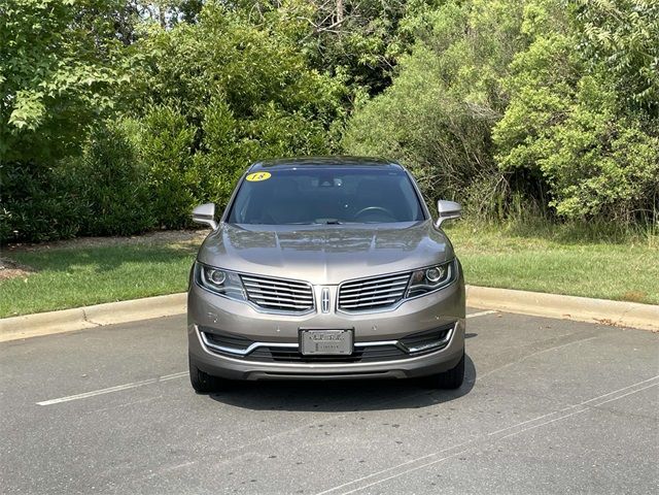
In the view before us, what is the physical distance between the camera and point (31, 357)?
6699 millimetres

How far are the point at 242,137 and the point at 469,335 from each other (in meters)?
10.8

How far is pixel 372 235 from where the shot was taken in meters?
5.39

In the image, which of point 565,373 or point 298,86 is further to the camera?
point 298,86

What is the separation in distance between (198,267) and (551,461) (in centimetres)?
266

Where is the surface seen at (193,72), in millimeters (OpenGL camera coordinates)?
(-3159, 4041, -17312)

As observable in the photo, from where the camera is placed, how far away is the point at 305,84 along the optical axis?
63.2 ft

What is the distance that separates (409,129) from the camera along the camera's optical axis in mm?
16219

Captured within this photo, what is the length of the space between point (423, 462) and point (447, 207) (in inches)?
103

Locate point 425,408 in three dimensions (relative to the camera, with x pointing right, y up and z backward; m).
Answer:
(0.65, -1.08, -5.03)

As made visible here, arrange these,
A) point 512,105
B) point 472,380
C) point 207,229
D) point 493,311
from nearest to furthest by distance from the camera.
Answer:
1. point 472,380
2. point 493,311
3. point 512,105
4. point 207,229

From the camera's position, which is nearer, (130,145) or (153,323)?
(153,323)

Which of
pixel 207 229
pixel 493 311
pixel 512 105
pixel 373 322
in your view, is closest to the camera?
pixel 373 322

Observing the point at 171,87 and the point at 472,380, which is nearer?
the point at 472,380

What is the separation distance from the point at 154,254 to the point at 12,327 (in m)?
4.66

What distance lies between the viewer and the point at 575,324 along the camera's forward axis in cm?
776

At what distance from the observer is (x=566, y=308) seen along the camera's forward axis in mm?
8227

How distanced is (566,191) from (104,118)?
25.3ft

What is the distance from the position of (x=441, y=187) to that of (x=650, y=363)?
11.1 meters

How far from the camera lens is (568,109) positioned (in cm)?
1312

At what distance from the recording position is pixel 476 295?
9094 mm

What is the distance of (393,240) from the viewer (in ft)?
17.3

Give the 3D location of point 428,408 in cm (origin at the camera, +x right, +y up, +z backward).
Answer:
(67, -108, -503)
